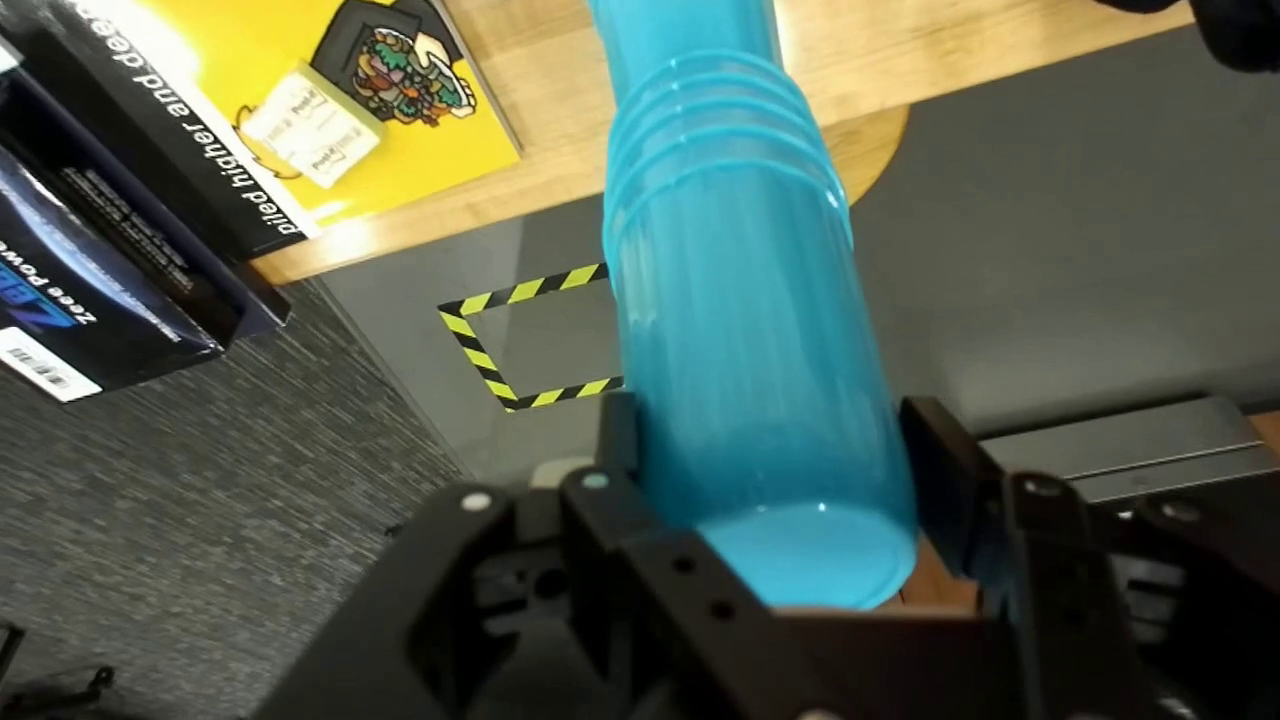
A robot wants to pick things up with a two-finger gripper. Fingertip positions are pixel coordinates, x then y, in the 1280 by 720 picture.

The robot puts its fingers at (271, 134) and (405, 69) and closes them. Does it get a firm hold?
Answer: No

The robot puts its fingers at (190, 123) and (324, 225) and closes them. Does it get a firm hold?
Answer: No

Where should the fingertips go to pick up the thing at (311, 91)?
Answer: [[251, 65], [369, 175]]

